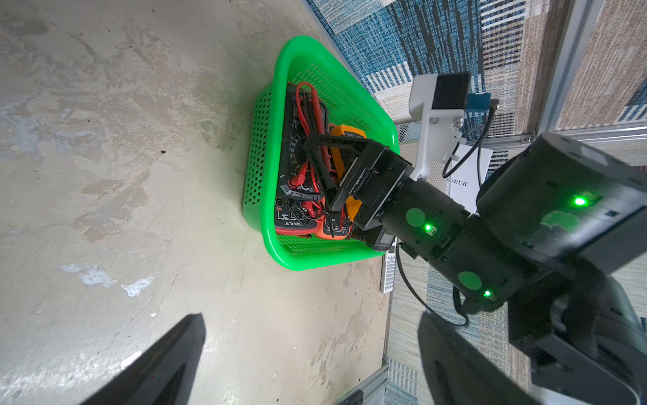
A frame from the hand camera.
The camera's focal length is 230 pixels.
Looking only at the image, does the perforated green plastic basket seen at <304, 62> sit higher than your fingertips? yes
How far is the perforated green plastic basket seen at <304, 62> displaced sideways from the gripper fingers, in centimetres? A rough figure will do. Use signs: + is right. -1
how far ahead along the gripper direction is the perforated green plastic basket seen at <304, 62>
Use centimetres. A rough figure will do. 27
